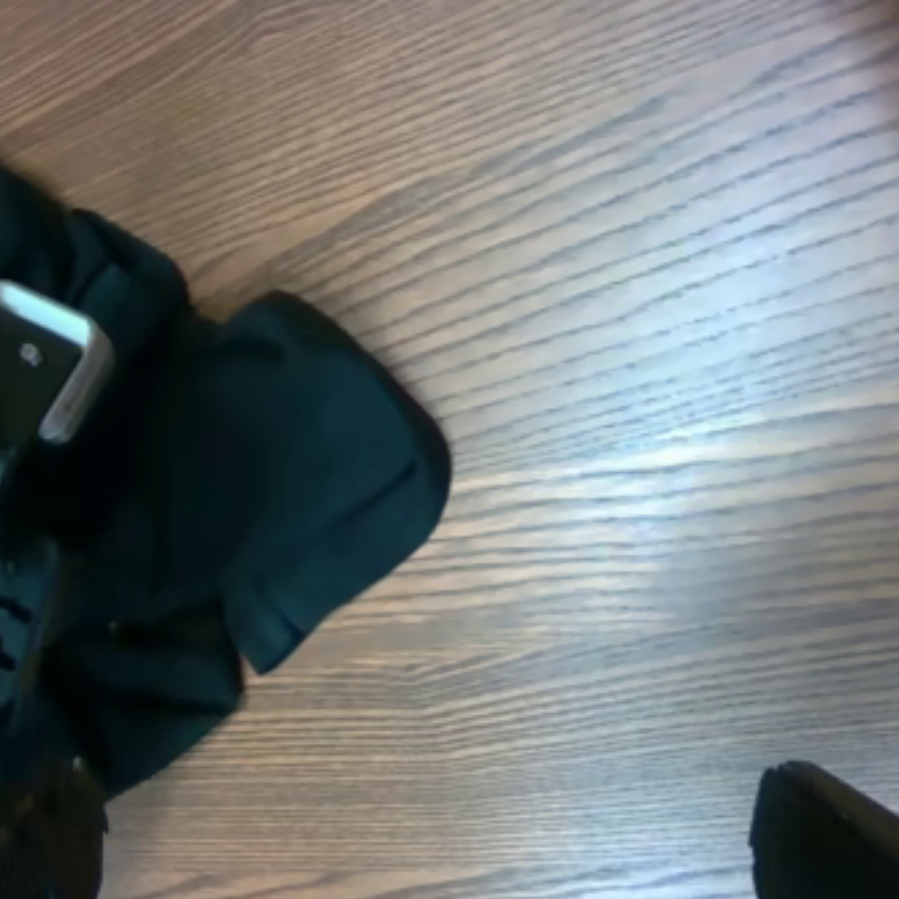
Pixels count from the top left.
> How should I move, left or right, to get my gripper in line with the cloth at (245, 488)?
left
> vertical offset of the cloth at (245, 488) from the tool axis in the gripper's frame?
down: 8.8 cm
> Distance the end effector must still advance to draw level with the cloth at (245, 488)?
27.1 cm
